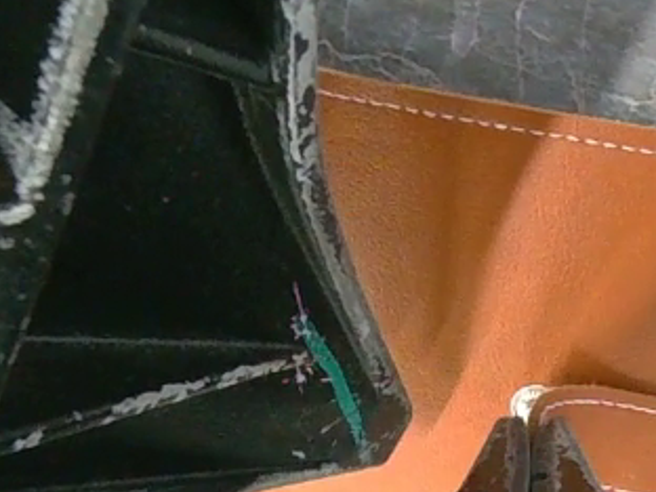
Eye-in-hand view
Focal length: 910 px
* **the spot at pixel 45,207 range from camera:** 3 in
* **distance from camera to the spot at pixel 207,177:** 4 in
* **closer to viewer the spot at pixel 556,385 vs the spot at pixel 242,232:** the spot at pixel 242,232
* **farther from lens, the spot at pixel 633,68 or the spot at pixel 1,101:** the spot at pixel 633,68
* **camera depth of the spot at pixel 507,442:** 5 in
* **the spot at pixel 507,442 to the spot at pixel 207,177 straight line:** 2 in
